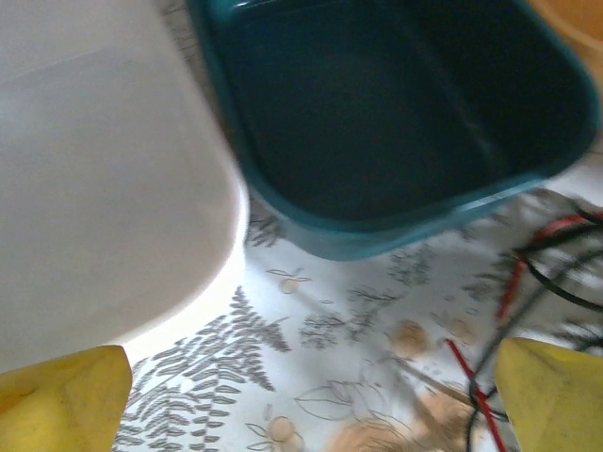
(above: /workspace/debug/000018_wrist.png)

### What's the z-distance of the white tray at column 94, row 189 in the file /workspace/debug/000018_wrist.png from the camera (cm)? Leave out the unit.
21.7

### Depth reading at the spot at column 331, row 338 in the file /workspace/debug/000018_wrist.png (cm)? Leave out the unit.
18.1

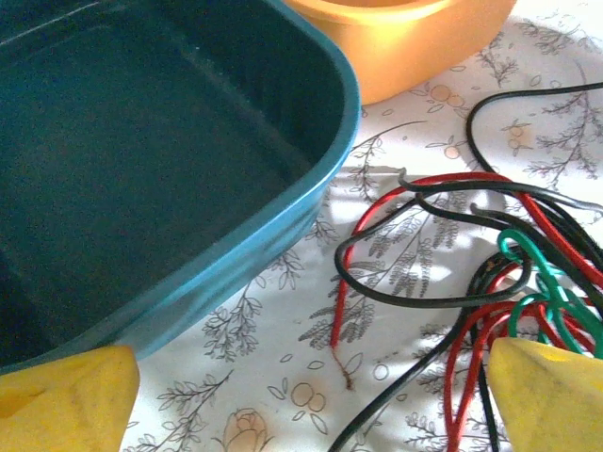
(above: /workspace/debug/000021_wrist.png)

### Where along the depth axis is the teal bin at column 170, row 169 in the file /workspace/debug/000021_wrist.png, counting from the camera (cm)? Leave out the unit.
18.7

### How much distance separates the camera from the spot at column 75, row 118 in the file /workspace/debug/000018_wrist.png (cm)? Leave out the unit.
24.0

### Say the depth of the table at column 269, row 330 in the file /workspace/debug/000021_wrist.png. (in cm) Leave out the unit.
15.3

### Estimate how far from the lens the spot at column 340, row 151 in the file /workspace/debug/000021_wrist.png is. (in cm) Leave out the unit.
11.2

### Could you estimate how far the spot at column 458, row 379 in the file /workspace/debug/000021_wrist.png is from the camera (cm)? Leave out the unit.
14.4

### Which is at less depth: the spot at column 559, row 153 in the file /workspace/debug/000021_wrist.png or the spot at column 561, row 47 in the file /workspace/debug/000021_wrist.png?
spot at column 559, row 153 in the file /workspace/debug/000021_wrist.png

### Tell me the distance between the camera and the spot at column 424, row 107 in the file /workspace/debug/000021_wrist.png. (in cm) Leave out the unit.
20.7

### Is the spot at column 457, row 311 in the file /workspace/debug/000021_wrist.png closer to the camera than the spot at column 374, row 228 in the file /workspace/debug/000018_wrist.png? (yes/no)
No

